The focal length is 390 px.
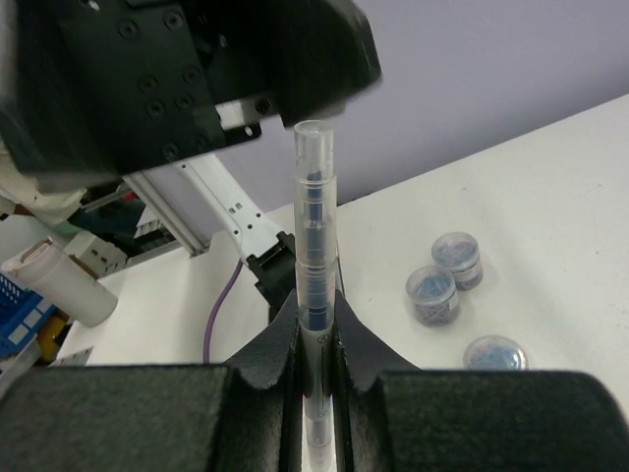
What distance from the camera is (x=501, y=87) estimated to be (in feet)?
2.15

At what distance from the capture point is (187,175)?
0.47 metres

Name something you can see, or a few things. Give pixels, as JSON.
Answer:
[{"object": "thin clear pen", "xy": [314, 247]}]

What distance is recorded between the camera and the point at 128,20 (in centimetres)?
12.8

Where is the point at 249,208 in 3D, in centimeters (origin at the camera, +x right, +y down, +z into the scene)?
(-8.9, -4.0, 47.2)

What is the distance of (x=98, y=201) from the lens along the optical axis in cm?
138.2

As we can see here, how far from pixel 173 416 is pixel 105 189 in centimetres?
157.0

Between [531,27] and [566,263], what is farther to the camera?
[531,27]

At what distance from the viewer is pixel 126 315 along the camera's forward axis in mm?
762

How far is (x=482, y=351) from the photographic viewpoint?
39.4cm

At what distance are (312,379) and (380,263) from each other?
19.49 inches

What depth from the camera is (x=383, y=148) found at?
0.72m

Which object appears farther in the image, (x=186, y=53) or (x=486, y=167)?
(x=486, y=167)

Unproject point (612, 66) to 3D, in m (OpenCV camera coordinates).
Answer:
(0.491, -0.297, 0.645)

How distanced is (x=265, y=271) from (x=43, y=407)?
0.43m

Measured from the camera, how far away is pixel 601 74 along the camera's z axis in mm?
653

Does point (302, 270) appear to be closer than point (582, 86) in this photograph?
Yes

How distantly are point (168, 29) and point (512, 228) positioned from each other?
52.2cm
